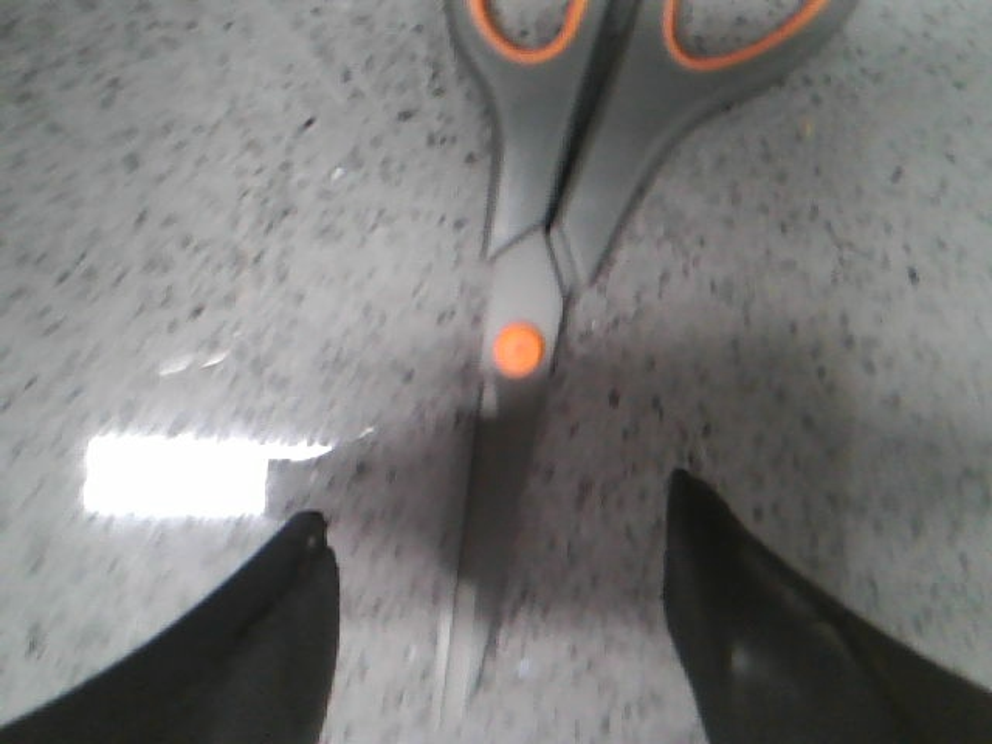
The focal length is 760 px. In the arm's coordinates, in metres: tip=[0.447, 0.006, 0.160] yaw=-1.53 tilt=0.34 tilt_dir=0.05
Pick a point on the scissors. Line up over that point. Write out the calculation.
Scissors: at (591, 107)
Where the gripper would land: (509, 504)
Gap right in the picture ≈ 0.017 m
Gap up in the picture ≈ 0.079 m
Picture right, in the arm's axes = (cos(yaw), sin(yaw)) = (cos(-1.53), sin(-1.53)) = (0.041, -0.999)
Picture up, in the arm's axes = (-sin(yaw), cos(yaw)) = (0.999, 0.041)
Move = gap right × picture right + gap up × picture up = 0.017 × (0.041, -0.999) + 0.079 × (0.999, 0.041) = (0.080, -0.014) m
New position = tip + move = (0.447, 0.006) + (0.080, -0.014) = (0.527, -0.008) m
Distance to move = √(0.080² + (-0.014)²) = 0.081 m
Lined up before the move (within 0.02 m)? 0.081 ≥ 0.02, so no
